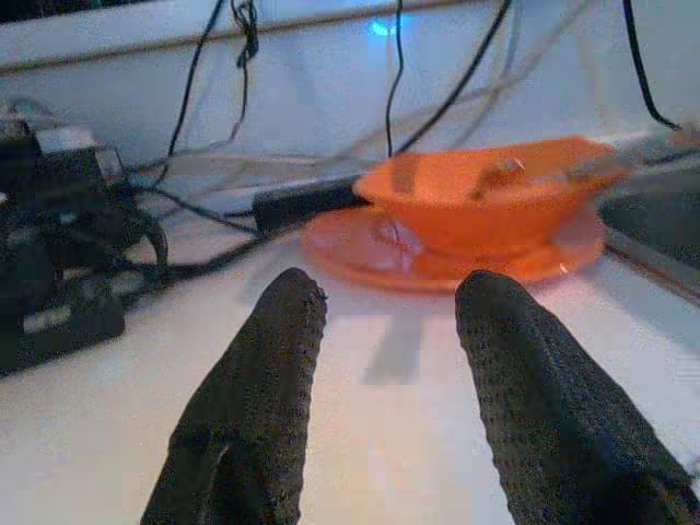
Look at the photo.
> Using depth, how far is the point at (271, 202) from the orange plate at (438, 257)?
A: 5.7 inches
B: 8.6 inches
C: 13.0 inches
B
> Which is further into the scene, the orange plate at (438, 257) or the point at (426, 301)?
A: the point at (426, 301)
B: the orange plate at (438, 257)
B
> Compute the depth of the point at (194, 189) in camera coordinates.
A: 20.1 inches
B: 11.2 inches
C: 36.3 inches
A
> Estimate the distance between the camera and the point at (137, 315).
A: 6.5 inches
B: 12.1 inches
B
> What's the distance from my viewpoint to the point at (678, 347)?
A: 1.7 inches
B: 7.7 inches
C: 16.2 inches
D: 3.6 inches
B
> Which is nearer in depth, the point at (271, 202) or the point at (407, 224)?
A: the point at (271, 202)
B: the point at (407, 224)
B
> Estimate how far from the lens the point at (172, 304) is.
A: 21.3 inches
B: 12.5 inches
B
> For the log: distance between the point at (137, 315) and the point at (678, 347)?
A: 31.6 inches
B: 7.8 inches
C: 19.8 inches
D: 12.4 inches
D
